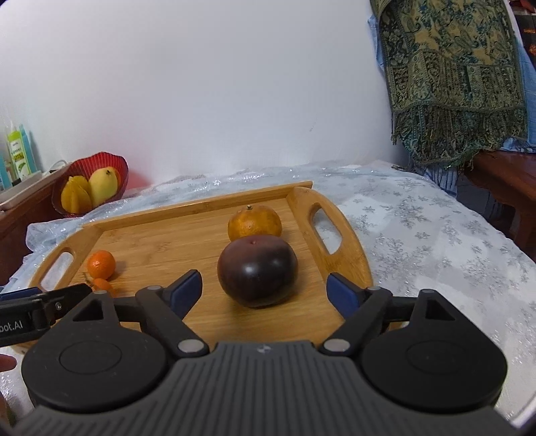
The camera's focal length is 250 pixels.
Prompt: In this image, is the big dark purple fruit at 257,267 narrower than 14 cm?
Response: Yes.

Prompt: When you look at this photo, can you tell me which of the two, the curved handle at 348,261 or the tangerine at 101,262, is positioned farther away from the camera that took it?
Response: The tangerine, I'd say.

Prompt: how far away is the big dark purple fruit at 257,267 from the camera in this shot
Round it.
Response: Roughly 17 cm from the viewpoint.

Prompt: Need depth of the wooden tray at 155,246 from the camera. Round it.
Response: The wooden tray at 155,246 sits about 29 cm away.

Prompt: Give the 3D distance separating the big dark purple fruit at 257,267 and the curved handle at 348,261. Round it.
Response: My estimate is 8 cm.

